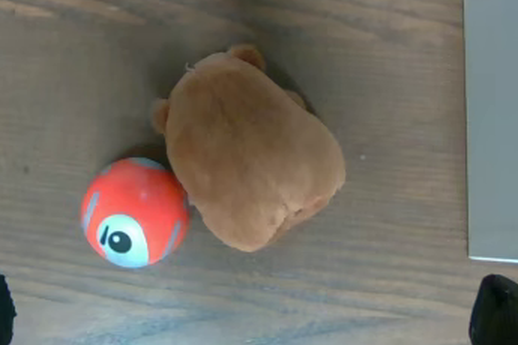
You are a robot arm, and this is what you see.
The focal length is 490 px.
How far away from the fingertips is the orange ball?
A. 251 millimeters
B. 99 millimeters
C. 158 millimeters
C
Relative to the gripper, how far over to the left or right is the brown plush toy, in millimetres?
10 millimeters to the right
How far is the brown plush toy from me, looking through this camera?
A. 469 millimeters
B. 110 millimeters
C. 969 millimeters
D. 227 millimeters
D
